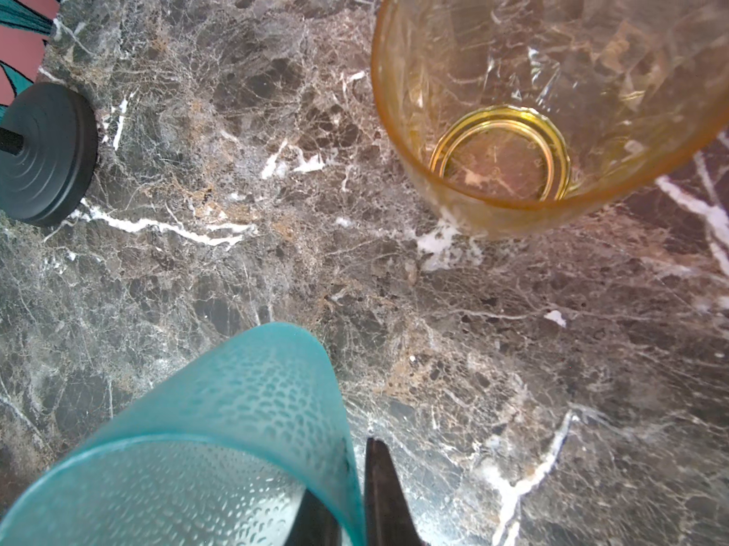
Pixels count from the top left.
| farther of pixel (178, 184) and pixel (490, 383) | Pixel (178, 184). |
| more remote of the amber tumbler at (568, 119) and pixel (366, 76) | Pixel (366, 76). |
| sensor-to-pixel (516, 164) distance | 16.1 cm. |
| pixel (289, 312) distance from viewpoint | 18.6 cm. |
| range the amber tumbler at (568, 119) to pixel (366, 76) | 11.1 cm. |
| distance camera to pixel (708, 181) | 14.1 cm. |
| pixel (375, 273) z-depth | 17.5 cm. |
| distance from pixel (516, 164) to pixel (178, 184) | 22.0 cm. |
